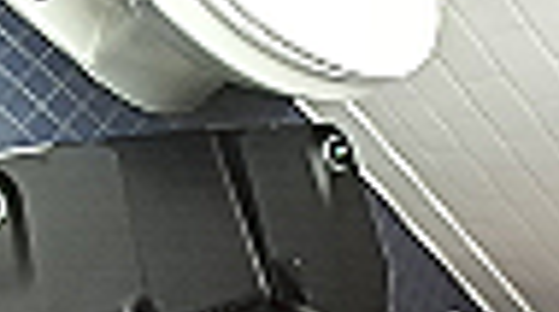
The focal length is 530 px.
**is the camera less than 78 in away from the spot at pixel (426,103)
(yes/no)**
Yes

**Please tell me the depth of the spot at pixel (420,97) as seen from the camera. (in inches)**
The distance between the lens and the spot at pixel (420,97) is 43.0 in.

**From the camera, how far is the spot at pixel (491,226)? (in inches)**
The spot at pixel (491,226) is at a depth of 51.5 in.

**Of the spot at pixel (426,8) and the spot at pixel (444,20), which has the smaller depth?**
In this photo, of the spot at pixel (426,8) and the spot at pixel (444,20), the one closer to the camera is the spot at pixel (426,8).

